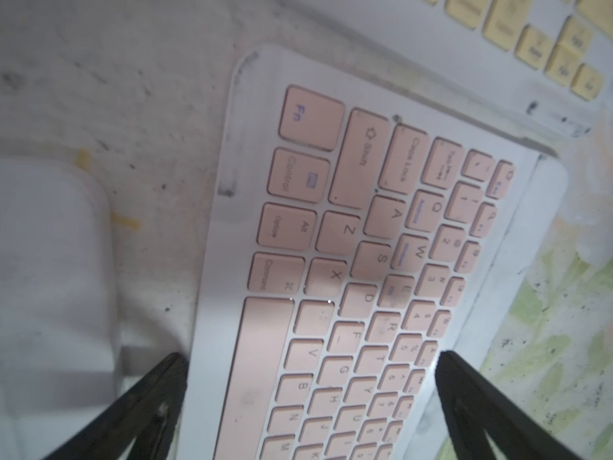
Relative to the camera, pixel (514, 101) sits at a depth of 3.6 in.
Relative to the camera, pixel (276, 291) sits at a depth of 3.8 in.
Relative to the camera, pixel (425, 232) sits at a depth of 4.2 in.
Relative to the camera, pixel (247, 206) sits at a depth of 3.3 in.
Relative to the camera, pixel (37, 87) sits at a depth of 2.4 in.
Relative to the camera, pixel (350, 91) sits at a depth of 3.1 in.
